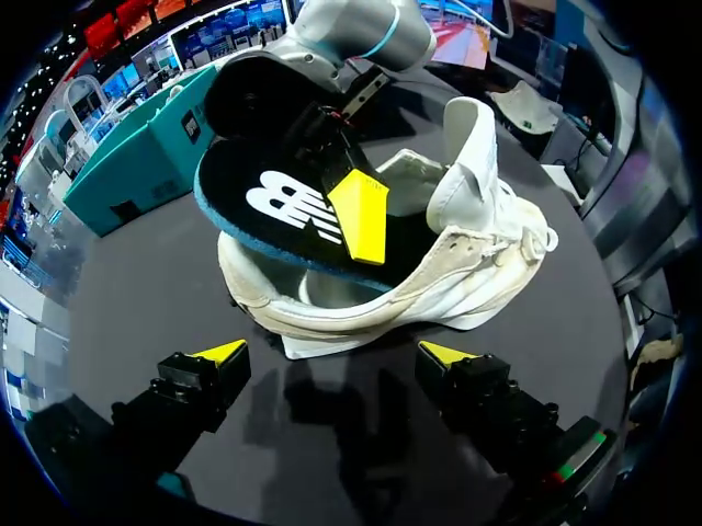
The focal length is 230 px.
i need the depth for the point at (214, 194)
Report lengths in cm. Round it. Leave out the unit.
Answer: 6
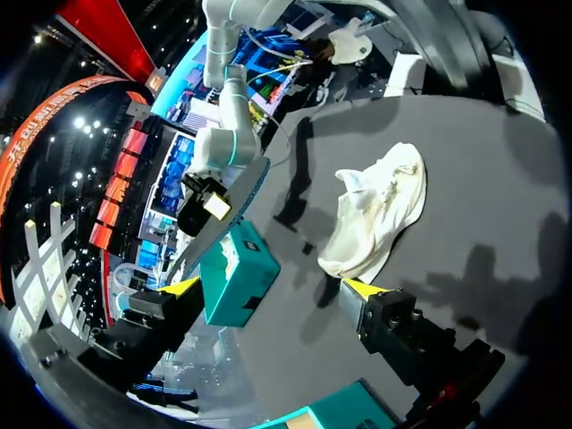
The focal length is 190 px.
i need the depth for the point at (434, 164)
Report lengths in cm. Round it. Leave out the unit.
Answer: 27
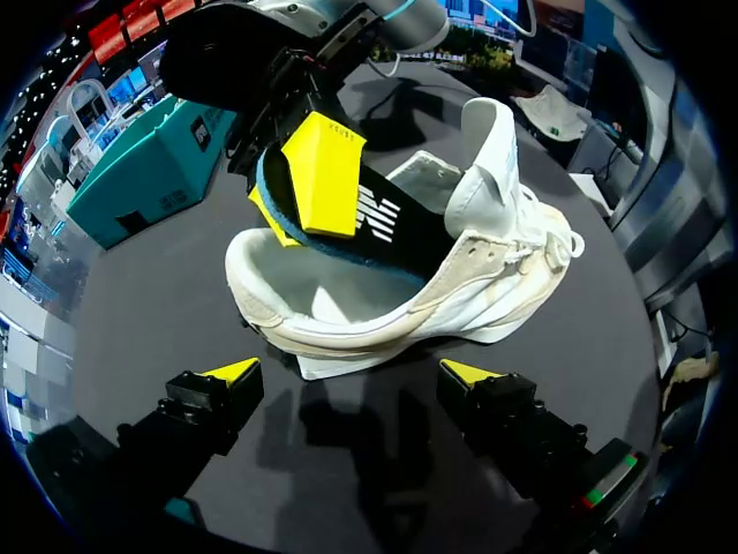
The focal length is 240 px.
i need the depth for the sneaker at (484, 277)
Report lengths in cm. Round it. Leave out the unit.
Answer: 11
